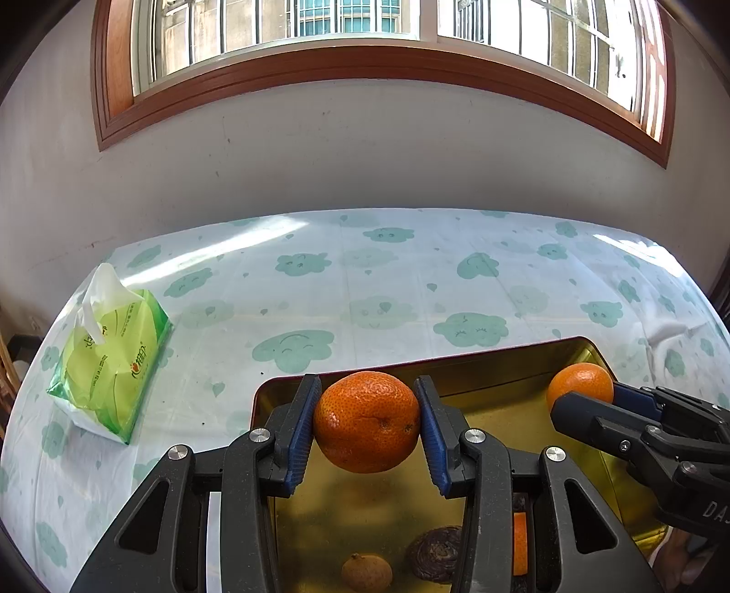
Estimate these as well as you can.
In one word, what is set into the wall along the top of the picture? Window
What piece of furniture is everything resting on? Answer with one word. Table
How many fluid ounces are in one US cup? There are 8 US fluid ounces in one US cup.
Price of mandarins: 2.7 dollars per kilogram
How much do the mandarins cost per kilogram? 2.7 dollars per kilogram
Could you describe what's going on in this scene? A dark gripper with blue pads is holding an orange citrus fruit above a shiny gold tray with other items in it, while a second gripper on the right is near another orange fruit. A green and white package sits to the left on a pale patterned cloth. Sunlight comes in through a wood-framed window behind.
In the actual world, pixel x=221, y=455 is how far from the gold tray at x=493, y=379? about 0.176 metres
